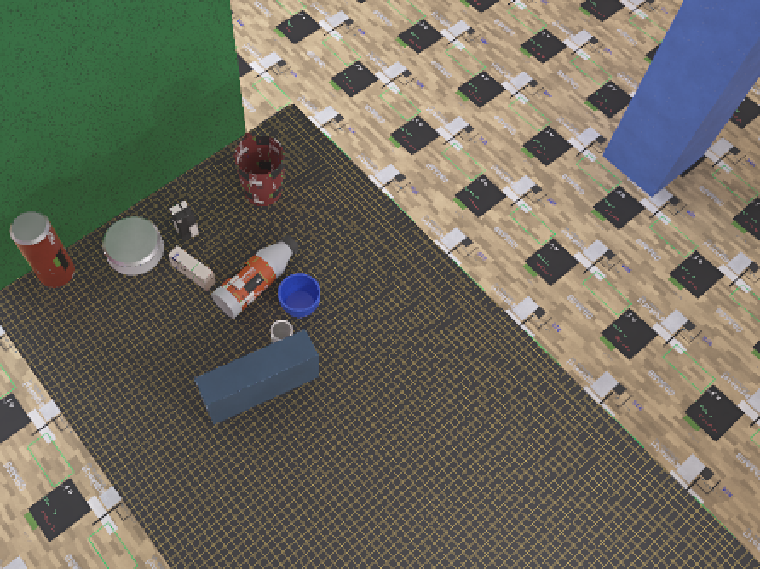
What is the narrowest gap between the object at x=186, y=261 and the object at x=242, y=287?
2cm.
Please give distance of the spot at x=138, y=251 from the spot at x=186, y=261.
7cm.
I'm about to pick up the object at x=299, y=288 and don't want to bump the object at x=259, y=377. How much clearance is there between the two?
4cm.
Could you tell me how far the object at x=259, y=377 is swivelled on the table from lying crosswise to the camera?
28°.
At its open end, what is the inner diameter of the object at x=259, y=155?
7cm.
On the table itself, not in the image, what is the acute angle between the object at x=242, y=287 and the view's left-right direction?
49°.
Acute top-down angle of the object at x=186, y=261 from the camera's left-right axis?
36°.
